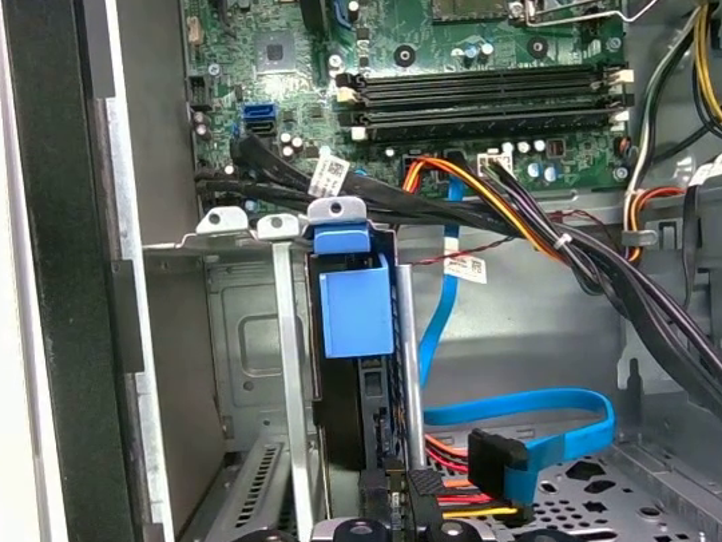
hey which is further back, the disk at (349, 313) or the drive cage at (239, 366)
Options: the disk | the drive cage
the drive cage
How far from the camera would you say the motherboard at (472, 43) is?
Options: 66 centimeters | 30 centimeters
30 centimeters
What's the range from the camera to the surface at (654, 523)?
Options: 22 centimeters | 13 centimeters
22 centimeters
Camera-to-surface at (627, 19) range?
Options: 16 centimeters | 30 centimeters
30 centimeters
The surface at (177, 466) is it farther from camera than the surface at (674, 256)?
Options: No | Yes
No
